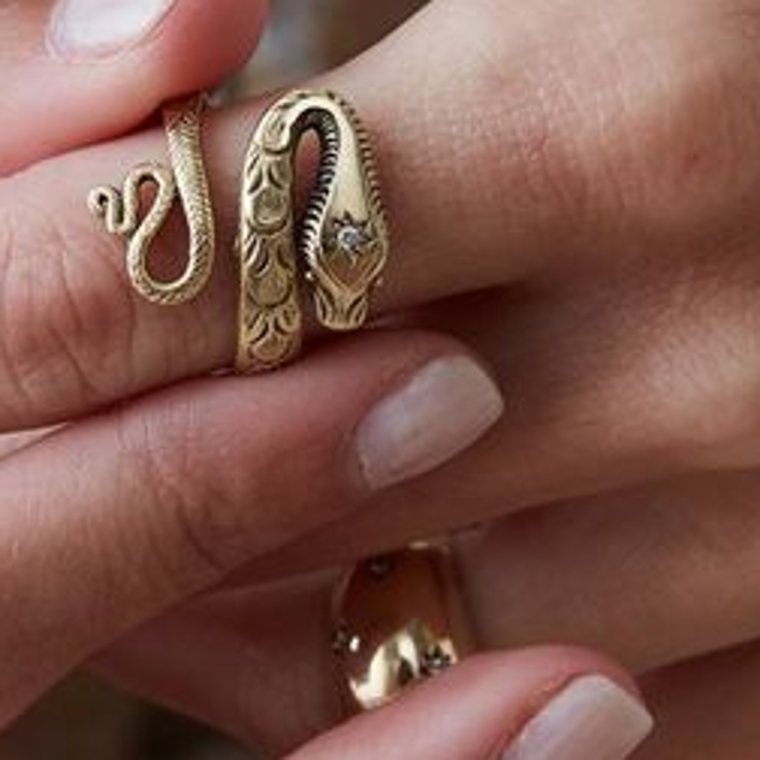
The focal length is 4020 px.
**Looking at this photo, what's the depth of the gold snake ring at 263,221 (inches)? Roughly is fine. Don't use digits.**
Eleven inches

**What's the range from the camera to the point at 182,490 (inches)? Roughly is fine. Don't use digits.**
Eleven inches

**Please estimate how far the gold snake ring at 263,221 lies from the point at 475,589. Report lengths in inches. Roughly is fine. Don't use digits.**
Two inches

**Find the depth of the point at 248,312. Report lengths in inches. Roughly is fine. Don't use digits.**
Eleven inches

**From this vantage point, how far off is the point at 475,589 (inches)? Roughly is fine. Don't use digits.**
Thirteen inches

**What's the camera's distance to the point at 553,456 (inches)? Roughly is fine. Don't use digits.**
Twelve inches

